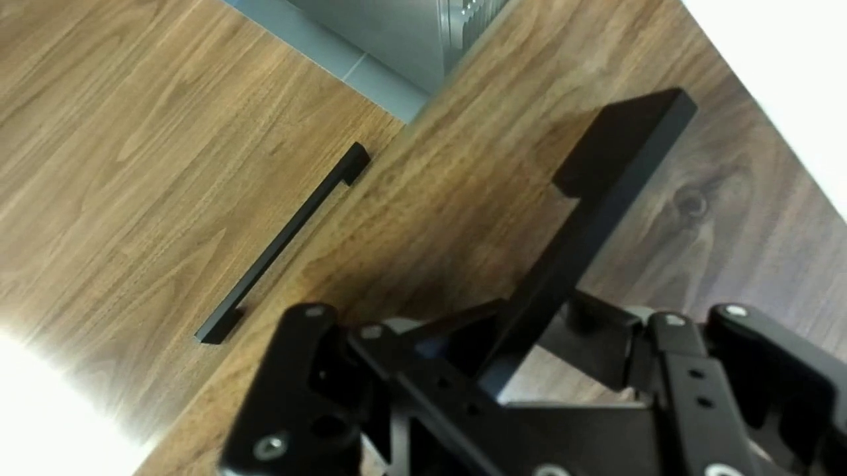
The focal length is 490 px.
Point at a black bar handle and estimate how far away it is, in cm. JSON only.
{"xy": [222, 321], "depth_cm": 40.4}
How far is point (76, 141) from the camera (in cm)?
49.0
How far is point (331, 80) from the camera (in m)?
0.49
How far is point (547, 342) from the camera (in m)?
0.14
